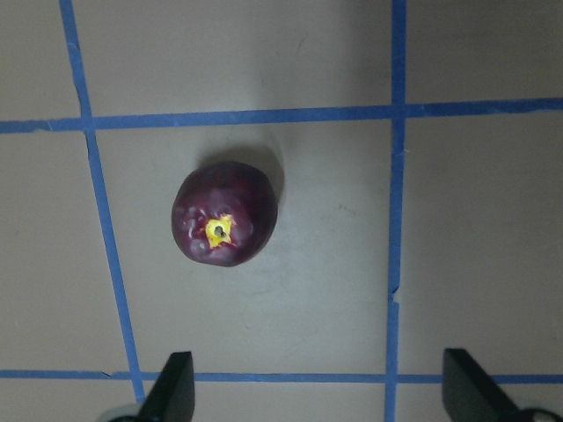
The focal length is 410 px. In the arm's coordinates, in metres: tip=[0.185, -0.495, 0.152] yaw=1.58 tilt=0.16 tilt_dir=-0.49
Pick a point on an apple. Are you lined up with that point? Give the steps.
Apple: at (225, 204)
Spot straight below the gripper: (317, 228)
Offset right in the picture: about -0.058 m
Offset up in the picture: about 0.037 m
Picture right, in the arm's axes = (cos(yaw), sin(yaw)) = (cos(1.58), sin(1.58)) = (-0.009, 1.000)
Picture up, in the arm's axes = (-sin(yaw), cos(yaw)) = (-1.000, -0.009)
Move = offset right * picture right + offset up * picture up = -0.058 * (-0.009, 1.000) + 0.037 * (-1.000, -0.009) = (-0.036, -0.058) m
Target = tip + move = (0.185, -0.495) + (-0.036, -0.058) = (0.149, -0.553) m
Distance to move = sqrt((-0.036)^2 + (-0.058)^2) = 0.068 m
Lined up (within 0.02 m)? 0.068 >= 0.02, so no
